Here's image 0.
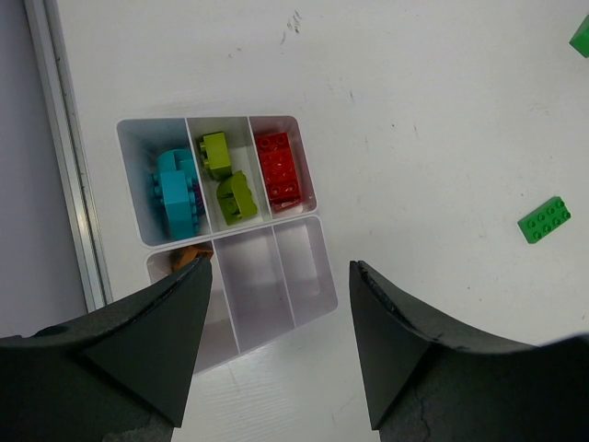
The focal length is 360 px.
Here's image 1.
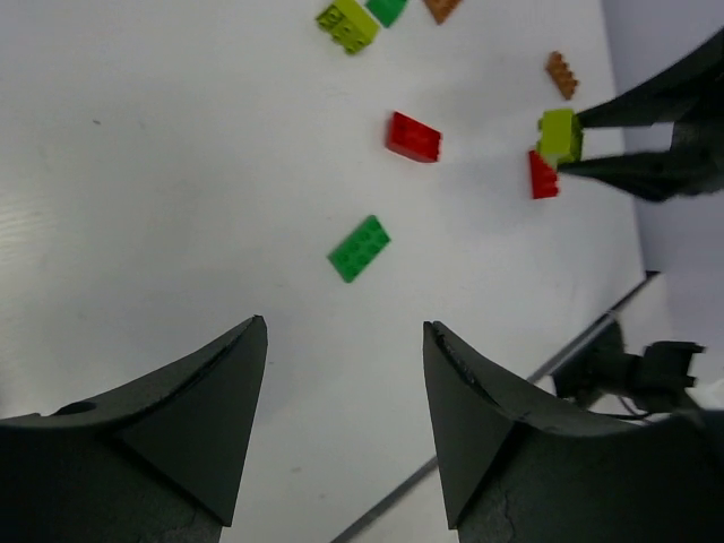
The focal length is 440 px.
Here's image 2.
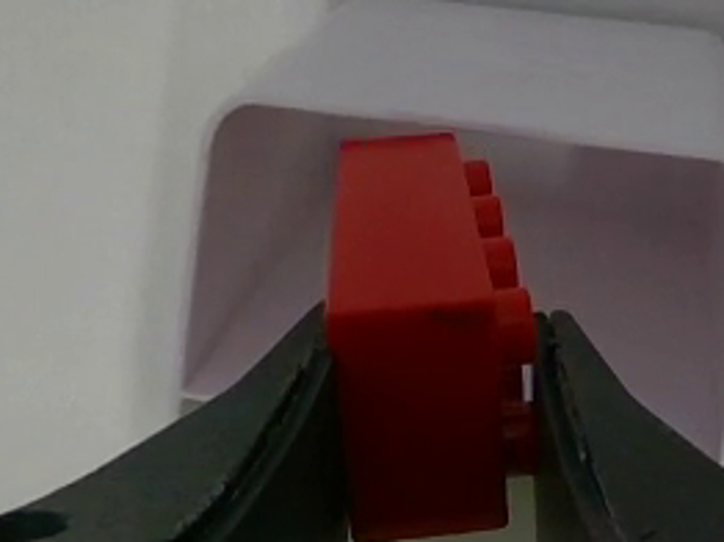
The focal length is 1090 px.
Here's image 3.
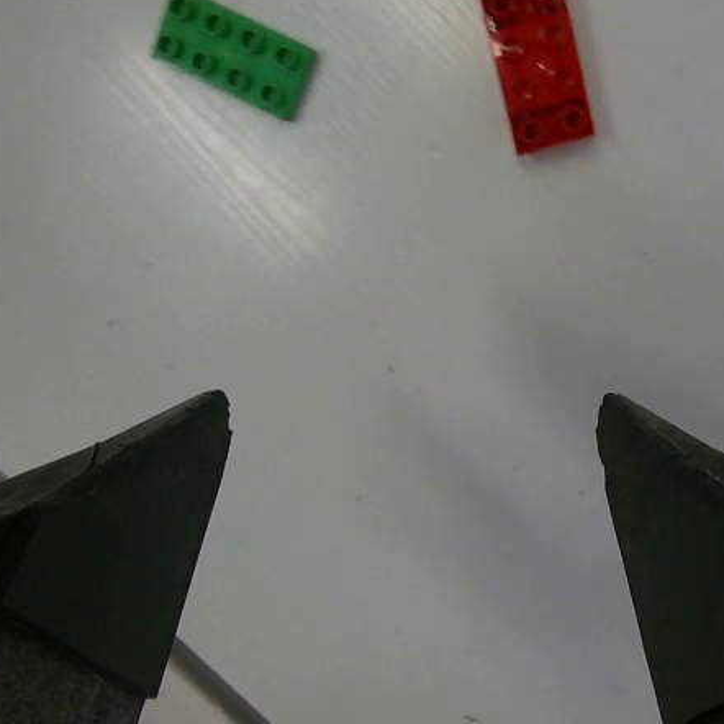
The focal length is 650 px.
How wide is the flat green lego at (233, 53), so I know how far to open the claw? Approximately 3.1 cm.
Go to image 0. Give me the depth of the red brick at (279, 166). 35.4 cm, roughly.
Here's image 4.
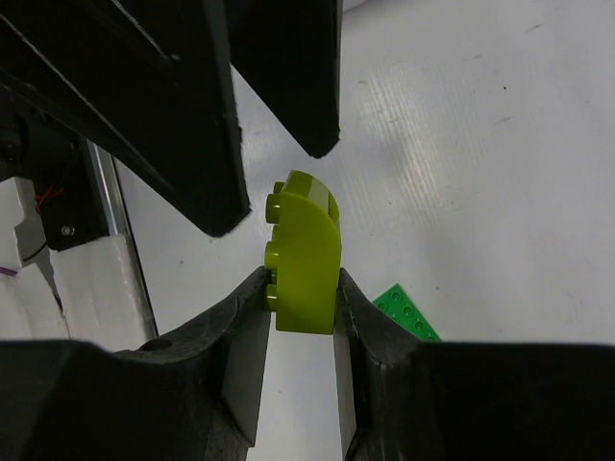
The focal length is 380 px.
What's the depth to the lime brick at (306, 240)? Close to 11.5 cm.
